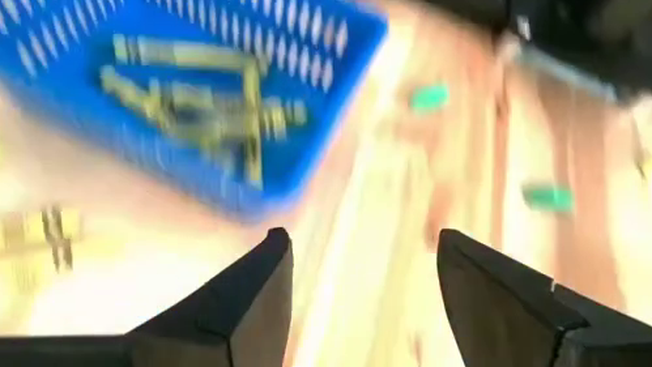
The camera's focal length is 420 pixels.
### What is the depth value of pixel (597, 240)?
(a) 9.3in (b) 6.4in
(a)

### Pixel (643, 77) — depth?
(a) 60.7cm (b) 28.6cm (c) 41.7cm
(b)

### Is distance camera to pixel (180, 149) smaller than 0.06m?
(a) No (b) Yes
(a)

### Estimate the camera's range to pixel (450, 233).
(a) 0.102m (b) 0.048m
(a)

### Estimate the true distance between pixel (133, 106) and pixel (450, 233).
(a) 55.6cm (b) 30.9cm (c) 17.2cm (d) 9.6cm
(c)

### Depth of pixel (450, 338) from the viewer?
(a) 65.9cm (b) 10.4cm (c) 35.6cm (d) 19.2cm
(d)

